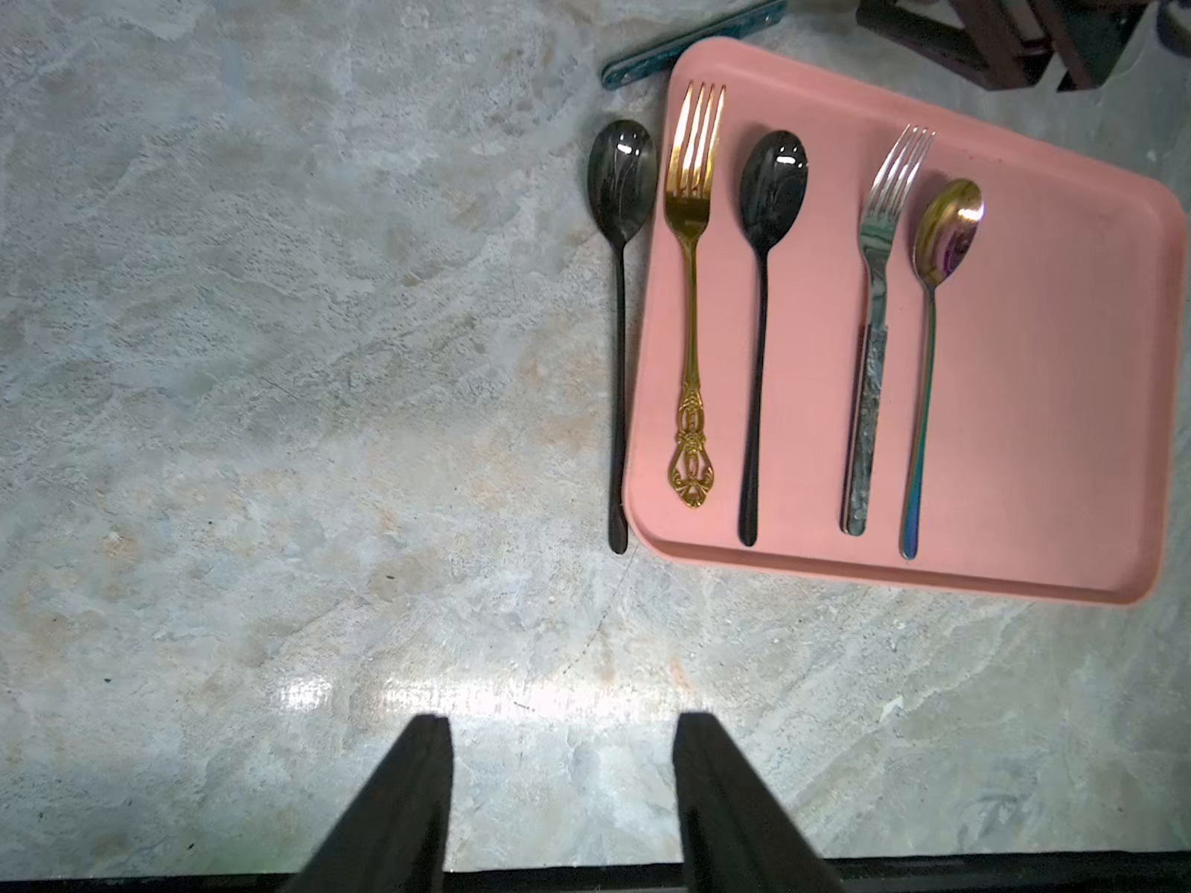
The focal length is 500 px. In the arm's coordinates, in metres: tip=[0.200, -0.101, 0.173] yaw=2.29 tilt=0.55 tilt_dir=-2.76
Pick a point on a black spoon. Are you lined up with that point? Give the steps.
Black spoon: at (758, 333)
Going straight down, the gripper lands at: (500, 567)
Gap right in the image ≈ 0.148 m
Gap up in the image ≈ 0.123 m
Image right, in the arm's axes = (cos(yaw), sin(yaw)) = (cos(2.29), sin(2.29)) = (-0.659, 0.752)
Image up, in the arm's axes = (-sin(yaw), cos(yaw)) = (-0.752, -0.659)
Move = gap right × image right + gap up × image up = 0.148 × (-0.659, 0.752) + 0.123 × (-0.752, -0.659) = (-0.190, 0.030) m
Target = tip + move = (0.200, -0.101) + (-0.190, 0.030) = (0.010, -0.071) m
Length of the move = √((-0.190)² + 0.030²) = 0.192 m
Lined up (within 0.02 m)? 0.192 ≥ 0.02, so no
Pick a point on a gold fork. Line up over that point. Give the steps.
Gold fork: at (690, 293)
Going straight down, the gripper lands at: (500, 567)
Gap right in the image ≈ 0.104 m
Gap up in the image ≈ 0.140 m
Image right, in the arm's axes = (cos(yaw), sin(yaw)) = (cos(2.29), sin(2.29)) = (-0.659, 0.752)
Image up, in the arm's axes = (-sin(yaw), cos(yaw)) = (-0.752, -0.659)
Move = gap right × image right + gap up × image up = 0.104 × (-0.659, 0.752) + 0.140 × (-0.752, -0.659) = (-0.174, -0.014) m
Target = tip + move = (0.200, -0.101) + (-0.174, -0.014) = (0.026, -0.115) m
Length of the move = √((-0.174)² + (-0.014)²) = 0.175 m
Lined up before the move (within 0.02 m)? 0.175 ≥ 0.02, so no
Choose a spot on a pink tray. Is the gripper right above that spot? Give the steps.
Pink tray: at (1056, 347)
Going straight down, the gripper lands at: (500, 567)
Gap right in the image ≈ 0.369 m
Gap up in the image ≈ 0.125 m
Image right, in the arm's axes = (cos(yaw), sin(yaw)) = (cos(2.29), sin(2.29)) = (-0.659, 0.752)
Image up, in the arm's axes = (-sin(yaw), cos(yaw)) = (-0.752, -0.659)
Move = gap right × image right + gap up × image up = 0.369 × (-0.659, 0.752) + 0.125 × (-0.752, -0.659) = (-0.337, 0.195) m
Target = tip + move = (0.200, -0.101) + (-0.337, 0.195) = (-0.137, 0.094) m
Length of the move = √((-0.337)² + 0.195²) = 0.389 m
Lined up (within 0.02 m)? 0.389 ≥ 0.02, so no
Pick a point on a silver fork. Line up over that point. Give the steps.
Silver fork: at (875, 311)
Going straight down, the gripper lands at: (500, 567)
Gap right in the image ≈ 0.224 m
Gap up in the image ≈ 0.137 m
Image right, in the arm's axes = (cos(yaw), sin(yaw)) = (cos(2.29), sin(2.29)) = (-0.659, 0.752)
Image up, in the arm's axes = (-sin(yaw), cos(yaw)) = (-0.752, -0.659)
Move = gap right × image right + gap up × image up = 0.224 × (-0.659, 0.752) + 0.137 × (-0.752, -0.659) = (-0.251, 0.078) m
Target = tip + move = (0.200, -0.101) + (-0.251, 0.078) = (-0.051, -0.023) m
Length of the move = √((-0.251)² + 0.078²) = 0.263 m
Lined up before the move (within 0.02 m)? 0.263 ≥ 0.02, so no
